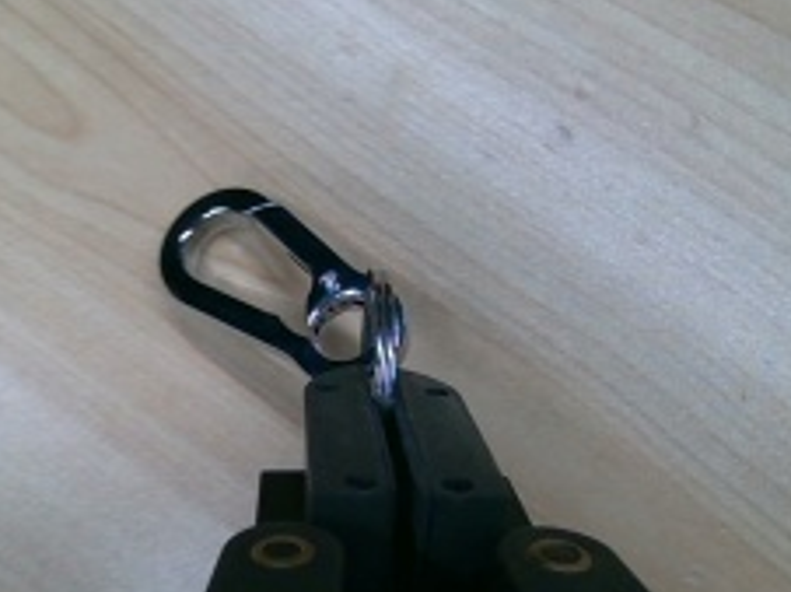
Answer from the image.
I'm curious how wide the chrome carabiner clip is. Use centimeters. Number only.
2.0
